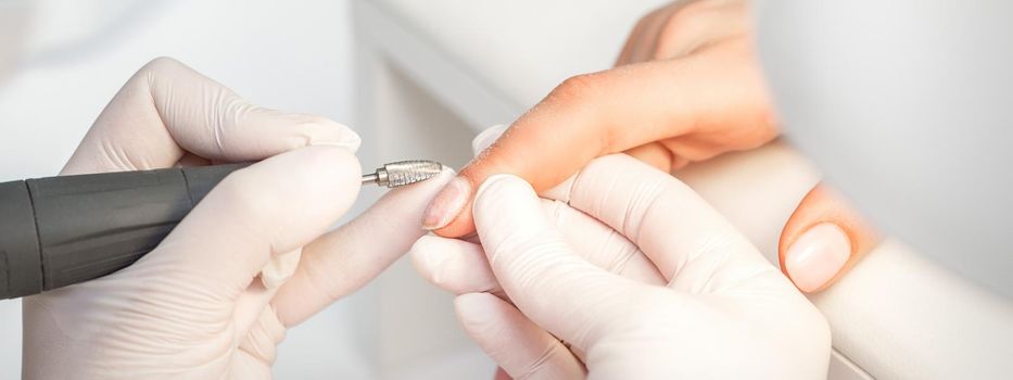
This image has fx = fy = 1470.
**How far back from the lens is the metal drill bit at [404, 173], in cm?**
32.7 centimeters

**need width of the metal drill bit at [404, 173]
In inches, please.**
0.2 inches

